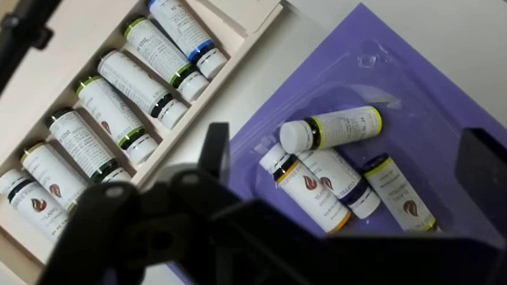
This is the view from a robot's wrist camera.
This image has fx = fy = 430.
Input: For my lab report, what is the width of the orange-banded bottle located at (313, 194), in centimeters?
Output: 2.3 centimeters.
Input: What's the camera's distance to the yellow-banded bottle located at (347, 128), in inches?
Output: 11.9 inches.
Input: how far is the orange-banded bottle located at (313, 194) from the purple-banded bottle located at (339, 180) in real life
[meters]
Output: 0.021 meters.
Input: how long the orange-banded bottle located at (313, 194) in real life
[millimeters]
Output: 76 millimeters.
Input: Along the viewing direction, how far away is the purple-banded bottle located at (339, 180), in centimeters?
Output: 31.1 centimeters.
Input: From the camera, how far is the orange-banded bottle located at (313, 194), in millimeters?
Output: 310 millimeters.
